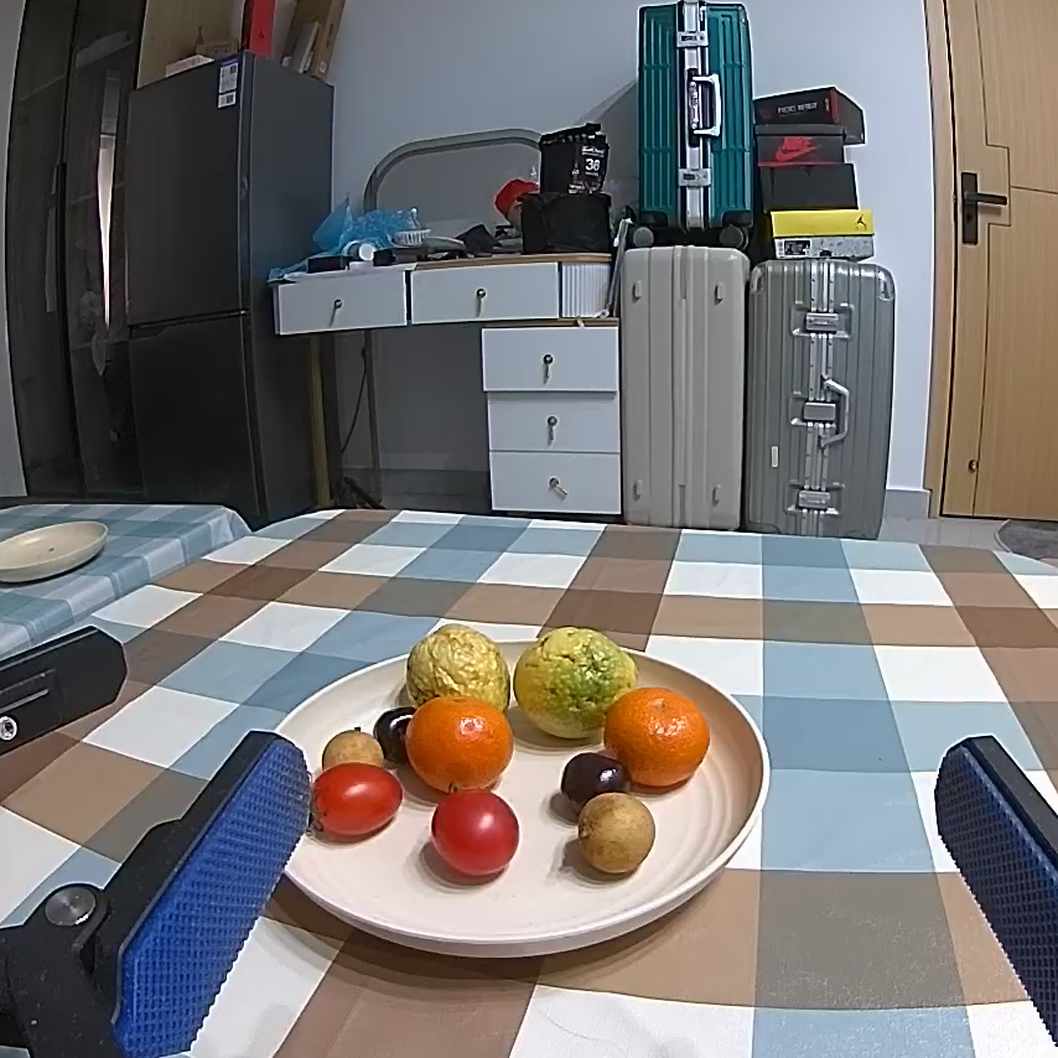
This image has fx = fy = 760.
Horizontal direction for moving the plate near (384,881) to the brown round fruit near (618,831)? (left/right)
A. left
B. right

B

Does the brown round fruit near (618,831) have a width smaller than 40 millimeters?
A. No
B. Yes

B

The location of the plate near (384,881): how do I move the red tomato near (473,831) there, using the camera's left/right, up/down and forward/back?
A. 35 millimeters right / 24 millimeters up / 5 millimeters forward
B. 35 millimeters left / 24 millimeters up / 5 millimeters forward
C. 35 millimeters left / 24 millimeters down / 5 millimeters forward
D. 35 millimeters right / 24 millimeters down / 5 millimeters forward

C

